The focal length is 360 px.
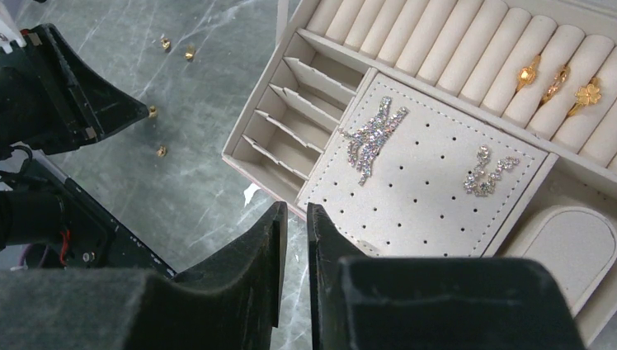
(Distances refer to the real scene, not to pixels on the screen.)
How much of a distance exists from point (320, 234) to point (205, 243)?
0.910 feet

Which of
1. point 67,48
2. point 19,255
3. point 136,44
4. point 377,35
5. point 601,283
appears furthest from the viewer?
point 19,255

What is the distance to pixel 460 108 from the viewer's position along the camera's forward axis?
0.636 ft

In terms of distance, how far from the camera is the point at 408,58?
213 millimetres

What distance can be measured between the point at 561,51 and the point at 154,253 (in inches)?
15.40

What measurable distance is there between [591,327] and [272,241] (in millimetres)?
151

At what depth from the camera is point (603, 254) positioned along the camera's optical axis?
0.515ft

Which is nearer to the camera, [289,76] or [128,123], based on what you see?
[289,76]

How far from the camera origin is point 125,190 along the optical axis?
41.1 cm

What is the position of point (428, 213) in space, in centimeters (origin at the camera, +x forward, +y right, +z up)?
(19.7, 6.6, -2.1)

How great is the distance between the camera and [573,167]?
0.580ft

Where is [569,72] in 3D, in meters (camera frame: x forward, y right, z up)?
(0.178, 0.133, 0.052)

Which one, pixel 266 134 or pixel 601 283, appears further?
pixel 266 134

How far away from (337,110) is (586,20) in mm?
147

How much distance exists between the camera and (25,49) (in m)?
0.266

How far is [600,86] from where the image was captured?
0.568 ft

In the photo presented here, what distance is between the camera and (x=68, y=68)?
293mm

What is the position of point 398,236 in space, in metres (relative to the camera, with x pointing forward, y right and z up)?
(0.201, 0.051, -0.034)

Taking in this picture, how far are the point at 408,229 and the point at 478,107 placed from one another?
0.258ft

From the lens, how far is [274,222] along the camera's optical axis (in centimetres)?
12.1

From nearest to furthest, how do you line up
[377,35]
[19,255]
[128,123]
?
[377,35] < [128,123] < [19,255]

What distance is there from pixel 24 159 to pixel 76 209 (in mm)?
147
